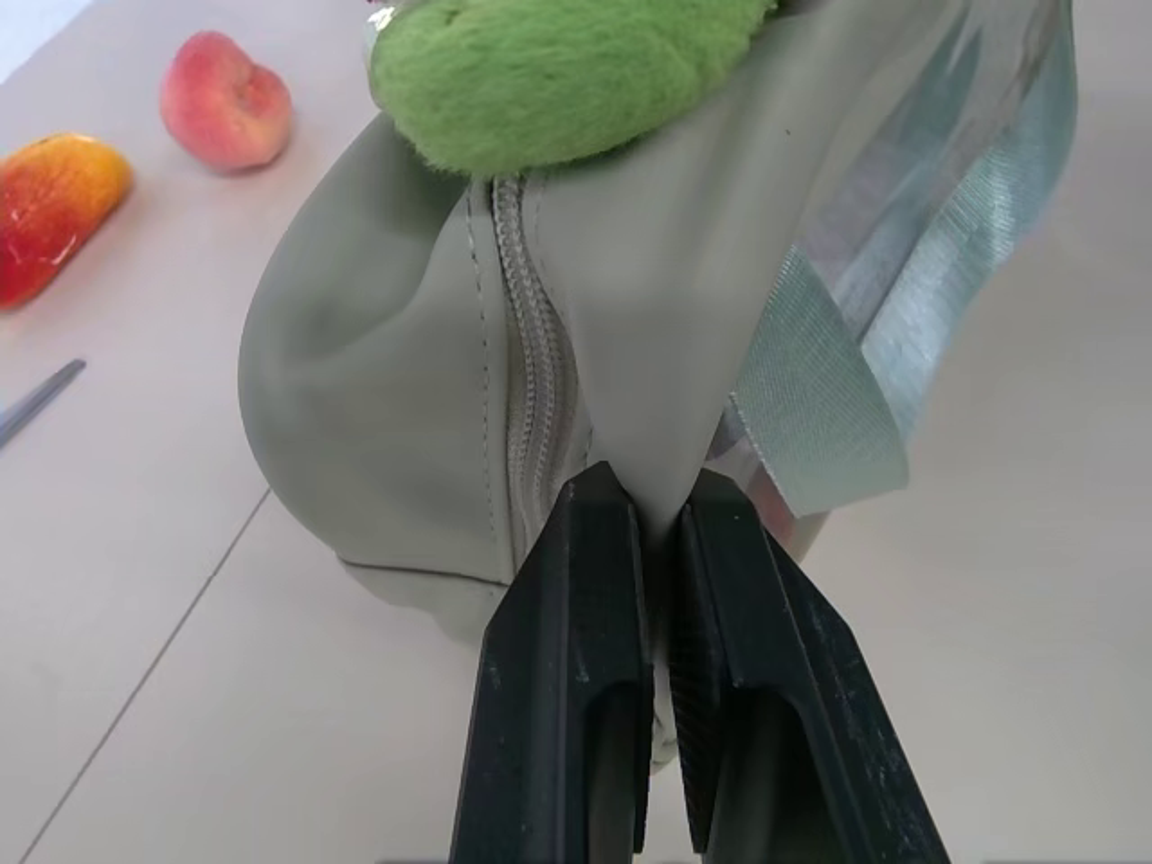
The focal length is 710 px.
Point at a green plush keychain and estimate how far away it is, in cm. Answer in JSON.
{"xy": [497, 85], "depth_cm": 7.6}
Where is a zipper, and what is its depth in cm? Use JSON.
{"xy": [542, 364], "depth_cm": 9.7}
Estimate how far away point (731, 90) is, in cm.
8.8
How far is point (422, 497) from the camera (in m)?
0.120
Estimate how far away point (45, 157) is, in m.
0.341
